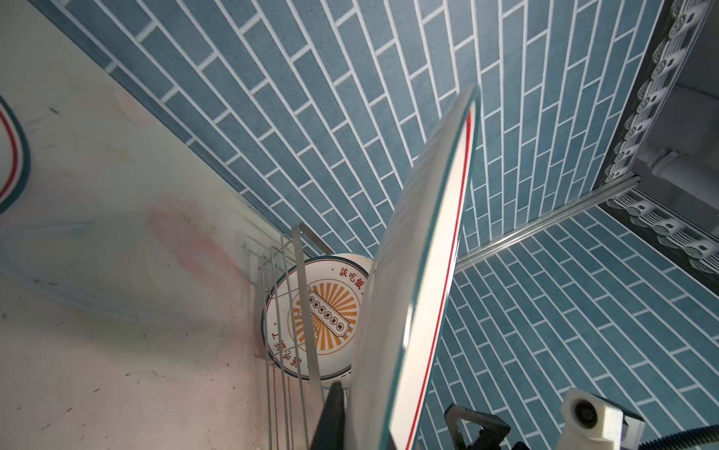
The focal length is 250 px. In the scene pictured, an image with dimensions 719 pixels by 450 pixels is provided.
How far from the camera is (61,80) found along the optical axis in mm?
283

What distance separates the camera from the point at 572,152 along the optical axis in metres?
0.673

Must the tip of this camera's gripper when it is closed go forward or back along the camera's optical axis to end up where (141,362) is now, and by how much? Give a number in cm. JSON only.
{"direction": "forward", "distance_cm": 13.6}

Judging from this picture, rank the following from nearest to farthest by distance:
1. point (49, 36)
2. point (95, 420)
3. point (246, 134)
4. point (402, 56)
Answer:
point (95, 420) < point (49, 36) < point (402, 56) < point (246, 134)

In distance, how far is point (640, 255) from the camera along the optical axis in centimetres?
70.3

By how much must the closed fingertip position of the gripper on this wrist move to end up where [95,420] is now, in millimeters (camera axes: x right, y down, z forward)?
(-190, 70, 93)

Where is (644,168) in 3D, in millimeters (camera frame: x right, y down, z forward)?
(880, -219, 752)

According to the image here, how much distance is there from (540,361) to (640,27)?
2.347 ft

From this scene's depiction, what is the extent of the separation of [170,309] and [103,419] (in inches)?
4.10

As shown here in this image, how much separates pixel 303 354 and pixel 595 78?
775 mm

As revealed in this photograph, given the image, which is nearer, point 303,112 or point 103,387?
point 103,387

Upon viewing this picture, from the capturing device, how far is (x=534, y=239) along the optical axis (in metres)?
0.854

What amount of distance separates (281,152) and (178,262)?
28.2cm

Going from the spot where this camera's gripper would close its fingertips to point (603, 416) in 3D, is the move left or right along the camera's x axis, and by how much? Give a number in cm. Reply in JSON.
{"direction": "right", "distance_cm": 21.8}

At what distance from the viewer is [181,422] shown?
0.779ft

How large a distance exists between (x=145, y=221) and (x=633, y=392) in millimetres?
1015

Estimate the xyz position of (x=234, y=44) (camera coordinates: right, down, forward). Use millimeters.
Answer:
(-172, -279, 373)

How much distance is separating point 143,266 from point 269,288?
17.8 cm

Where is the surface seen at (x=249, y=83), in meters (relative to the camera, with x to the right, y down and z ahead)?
(-0.164, -0.248, 0.412)

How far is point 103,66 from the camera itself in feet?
1.182

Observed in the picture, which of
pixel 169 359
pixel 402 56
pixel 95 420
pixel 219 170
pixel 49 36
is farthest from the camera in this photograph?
pixel 219 170

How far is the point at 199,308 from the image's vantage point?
12.21 inches

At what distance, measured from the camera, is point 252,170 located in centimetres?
51.7

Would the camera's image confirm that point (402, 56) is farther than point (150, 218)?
Yes

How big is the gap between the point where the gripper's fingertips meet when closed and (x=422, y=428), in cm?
82.5

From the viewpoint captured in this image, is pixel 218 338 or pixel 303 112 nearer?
pixel 218 338

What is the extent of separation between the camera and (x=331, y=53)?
0.406 metres
